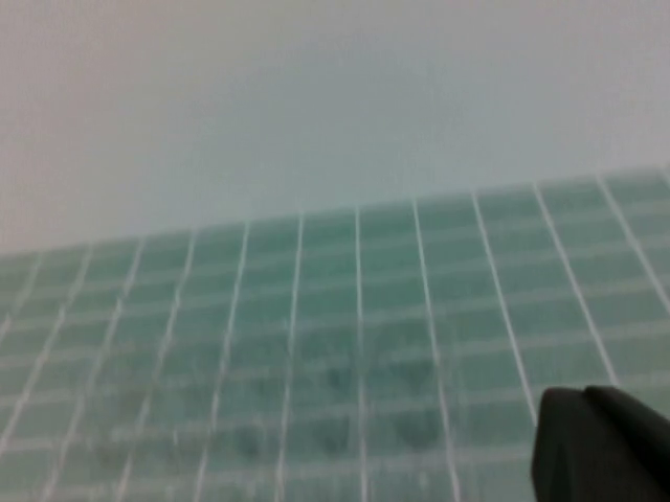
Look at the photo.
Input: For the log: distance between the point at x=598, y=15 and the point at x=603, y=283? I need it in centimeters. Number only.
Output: 16.9
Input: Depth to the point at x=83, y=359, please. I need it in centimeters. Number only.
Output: 45.0
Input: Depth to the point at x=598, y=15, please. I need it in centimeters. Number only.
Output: 38.9
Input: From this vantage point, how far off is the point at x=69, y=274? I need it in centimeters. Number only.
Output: 52.7
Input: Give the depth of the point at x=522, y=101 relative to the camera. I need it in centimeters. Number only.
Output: 43.4
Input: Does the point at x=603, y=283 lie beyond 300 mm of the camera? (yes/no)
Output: yes
